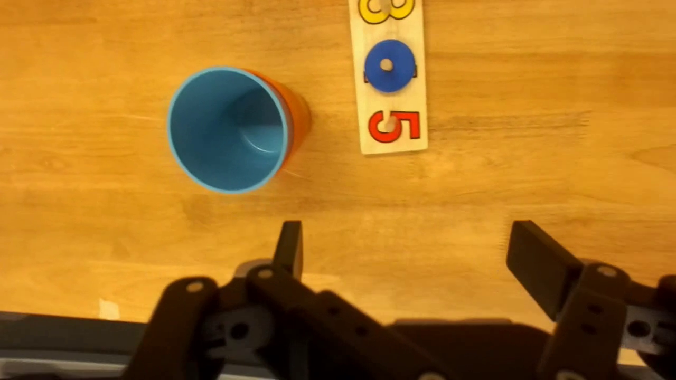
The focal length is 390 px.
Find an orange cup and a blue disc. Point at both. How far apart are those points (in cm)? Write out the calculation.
Orange cup: pixel (298, 113), depth ~ 28.4 cm
Blue disc: pixel (400, 78), depth ~ 29.1 cm
Offset across the image ~ 8.0 cm
Depth offset = 29.1 - 28.4 = 0.7 cm
Straight-line distance = sqrt(offset across the image**2 + depth offset**2) = sqrt(8.0**2 + 0.7**2) = 8.0 cm
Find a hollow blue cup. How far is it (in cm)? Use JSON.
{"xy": [212, 132], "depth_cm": 28.9}
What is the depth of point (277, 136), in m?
0.334
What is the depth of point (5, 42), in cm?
36.1
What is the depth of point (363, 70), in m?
0.302
